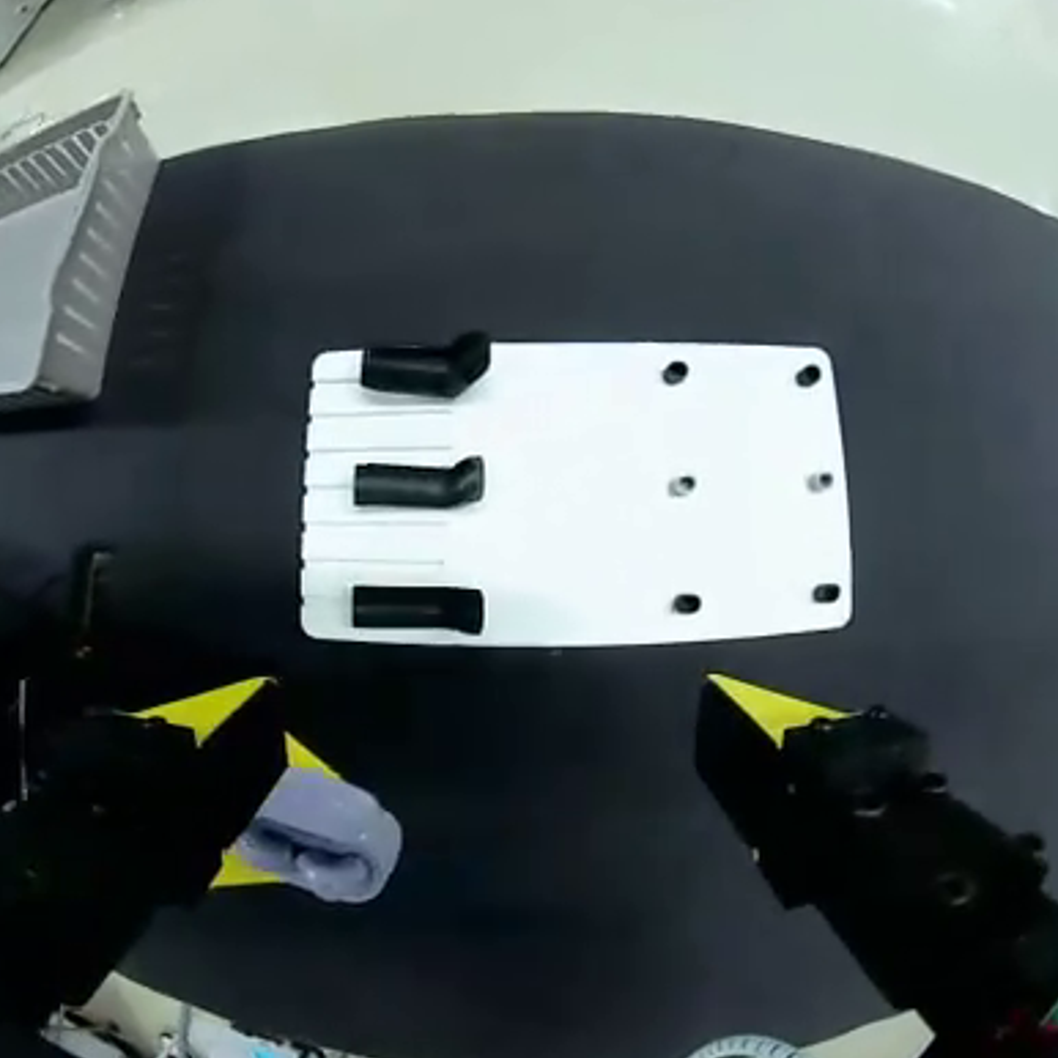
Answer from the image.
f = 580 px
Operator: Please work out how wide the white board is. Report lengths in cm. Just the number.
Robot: 15.6
